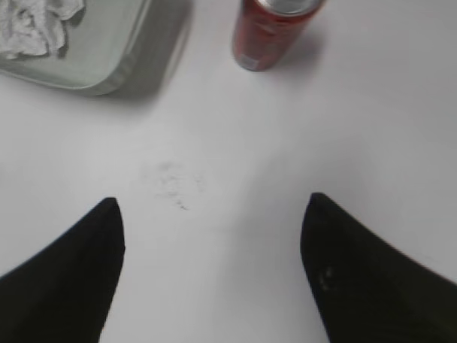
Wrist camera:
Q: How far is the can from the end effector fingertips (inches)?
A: 5.7
